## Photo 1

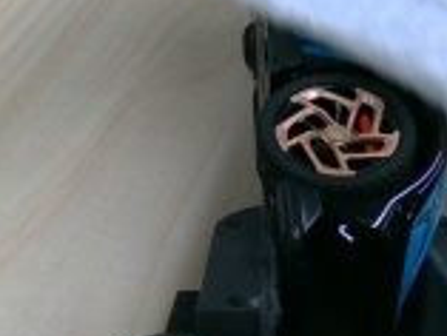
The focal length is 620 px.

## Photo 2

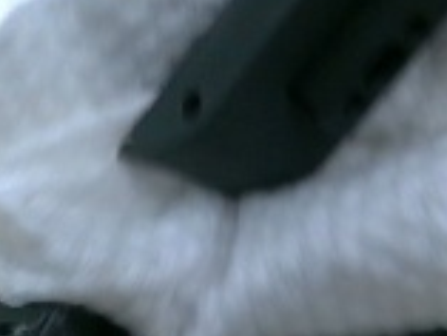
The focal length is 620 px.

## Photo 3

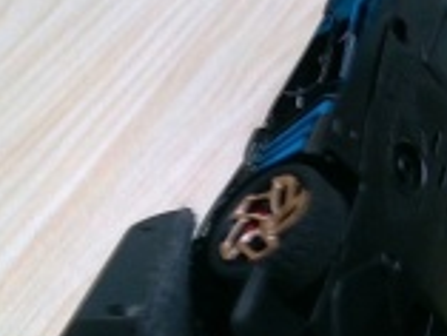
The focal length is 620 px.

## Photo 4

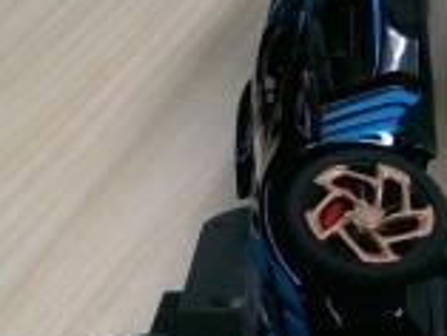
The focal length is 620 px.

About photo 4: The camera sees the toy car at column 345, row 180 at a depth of 80 mm.
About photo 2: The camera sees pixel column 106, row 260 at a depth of 69 mm.
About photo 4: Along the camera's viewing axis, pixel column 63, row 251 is 163 mm out.
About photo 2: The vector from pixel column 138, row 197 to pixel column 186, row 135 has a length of 9 mm.
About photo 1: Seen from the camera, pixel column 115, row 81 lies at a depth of 185 mm.
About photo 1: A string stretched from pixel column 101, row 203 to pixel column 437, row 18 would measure 99 mm.
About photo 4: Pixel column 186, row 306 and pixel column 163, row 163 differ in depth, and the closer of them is pixel column 186, row 306.
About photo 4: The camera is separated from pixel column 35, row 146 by 189 mm.
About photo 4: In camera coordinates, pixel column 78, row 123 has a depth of 194 mm.
